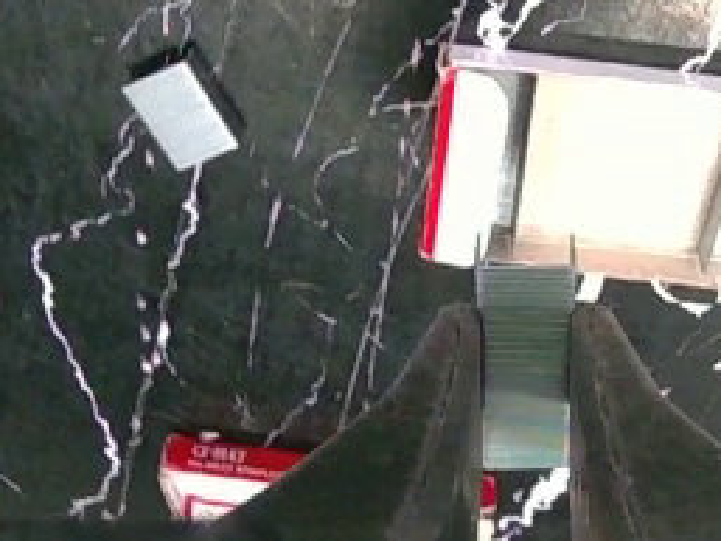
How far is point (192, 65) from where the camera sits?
185 mm

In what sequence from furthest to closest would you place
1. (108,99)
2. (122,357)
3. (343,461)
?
(122,357) > (108,99) > (343,461)

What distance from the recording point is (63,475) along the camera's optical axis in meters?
0.250

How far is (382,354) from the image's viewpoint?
0.731 ft

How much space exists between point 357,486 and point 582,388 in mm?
39

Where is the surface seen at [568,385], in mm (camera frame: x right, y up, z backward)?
(27, -15, -144)

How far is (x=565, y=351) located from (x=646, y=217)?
6.7 cm

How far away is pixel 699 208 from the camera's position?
0.644 feet

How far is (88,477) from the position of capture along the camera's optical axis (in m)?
0.249

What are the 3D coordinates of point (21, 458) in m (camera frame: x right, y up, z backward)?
(-0.070, -0.039, -0.248)

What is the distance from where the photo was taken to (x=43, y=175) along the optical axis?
20.6 cm

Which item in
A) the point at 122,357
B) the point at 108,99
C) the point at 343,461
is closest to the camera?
the point at 343,461

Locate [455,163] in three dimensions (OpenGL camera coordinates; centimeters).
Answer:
(1.6, 1.8, -18.5)

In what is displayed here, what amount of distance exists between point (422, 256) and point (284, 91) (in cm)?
4.1

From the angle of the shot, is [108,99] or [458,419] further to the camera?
[108,99]

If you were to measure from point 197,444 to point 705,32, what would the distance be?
0.432 ft

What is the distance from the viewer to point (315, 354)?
224 millimetres

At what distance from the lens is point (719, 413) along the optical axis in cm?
22.4

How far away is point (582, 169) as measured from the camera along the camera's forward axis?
193mm

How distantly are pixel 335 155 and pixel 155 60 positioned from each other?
0.112 feet

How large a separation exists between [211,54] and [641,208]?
3.17 inches

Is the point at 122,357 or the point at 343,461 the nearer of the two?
the point at 343,461
